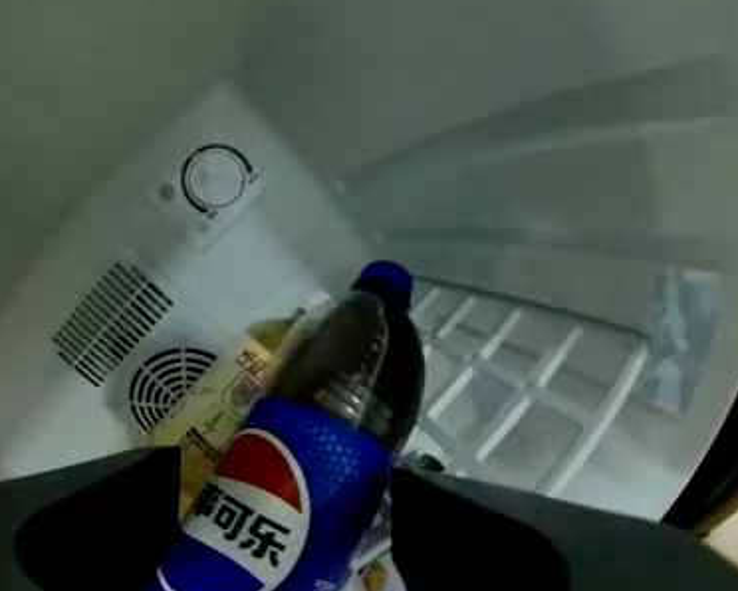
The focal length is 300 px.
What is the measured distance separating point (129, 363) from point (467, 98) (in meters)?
0.244

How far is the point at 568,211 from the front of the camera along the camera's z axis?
0.103m

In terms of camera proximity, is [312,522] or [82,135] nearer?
[312,522]

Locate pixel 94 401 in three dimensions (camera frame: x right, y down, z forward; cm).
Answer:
(-19.8, 7.8, 15.2)

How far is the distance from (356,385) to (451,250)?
0.112 metres

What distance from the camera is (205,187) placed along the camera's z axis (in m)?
0.177

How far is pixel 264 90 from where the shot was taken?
0.163m

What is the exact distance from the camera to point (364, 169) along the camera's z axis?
0.171m

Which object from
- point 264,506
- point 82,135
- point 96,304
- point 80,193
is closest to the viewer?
point 264,506

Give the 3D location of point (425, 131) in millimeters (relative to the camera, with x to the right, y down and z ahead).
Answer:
(26, -69, 123)

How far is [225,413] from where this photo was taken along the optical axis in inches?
5.47

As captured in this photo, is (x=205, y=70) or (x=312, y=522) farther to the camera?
(x=205, y=70)

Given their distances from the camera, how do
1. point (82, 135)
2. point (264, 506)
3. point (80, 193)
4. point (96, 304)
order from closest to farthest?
point (264, 506)
point (82, 135)
point (80, 193)
point (96, 304)

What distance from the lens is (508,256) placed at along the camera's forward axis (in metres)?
0.142

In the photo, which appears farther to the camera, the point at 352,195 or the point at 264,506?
the point at 352,195

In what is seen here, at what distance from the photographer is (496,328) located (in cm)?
14.7

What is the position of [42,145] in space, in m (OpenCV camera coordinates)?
(-0.129, -0.067, 0.071)

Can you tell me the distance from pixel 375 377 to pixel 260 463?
1.55 inches

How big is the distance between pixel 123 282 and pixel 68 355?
2.81 inches

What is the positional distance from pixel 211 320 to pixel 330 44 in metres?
0.179

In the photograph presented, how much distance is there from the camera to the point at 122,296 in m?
0.158

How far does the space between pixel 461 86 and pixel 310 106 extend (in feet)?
0.312

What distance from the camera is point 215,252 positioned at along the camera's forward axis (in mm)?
186
